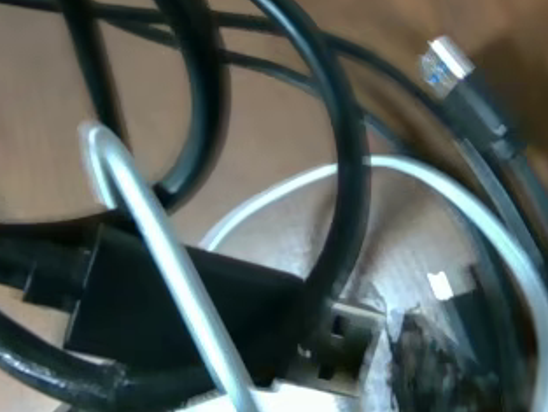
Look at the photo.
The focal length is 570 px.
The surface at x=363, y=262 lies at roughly 17 centimetres from the camera.
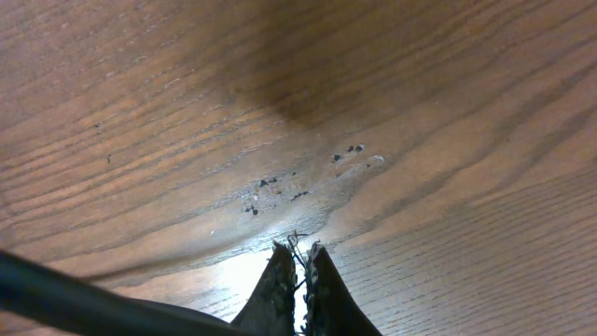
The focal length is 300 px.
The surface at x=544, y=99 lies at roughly 15 centimetres from the camera.
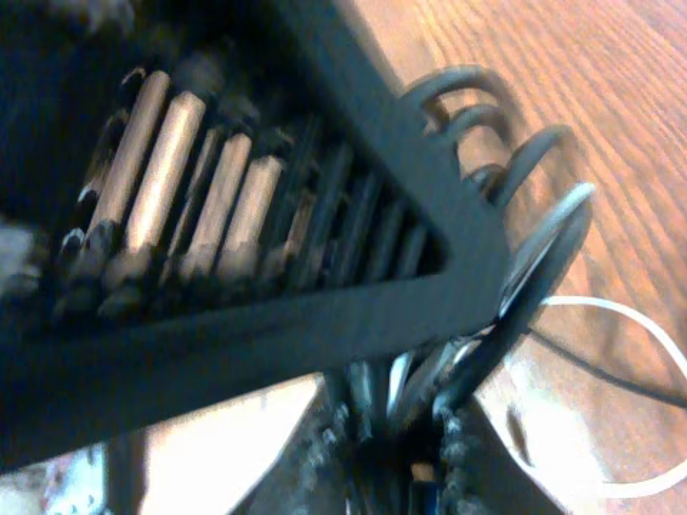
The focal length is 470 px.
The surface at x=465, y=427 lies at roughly 7 centimetres from the camera.
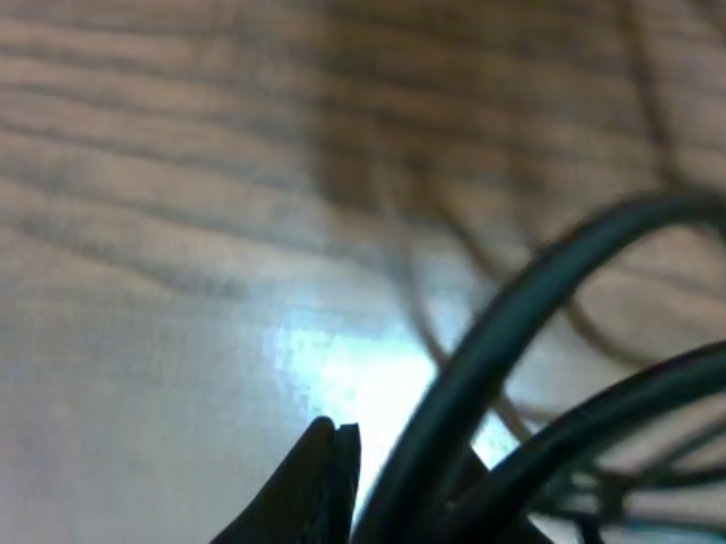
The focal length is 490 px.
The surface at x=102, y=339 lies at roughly 15 centimetres from the camera.
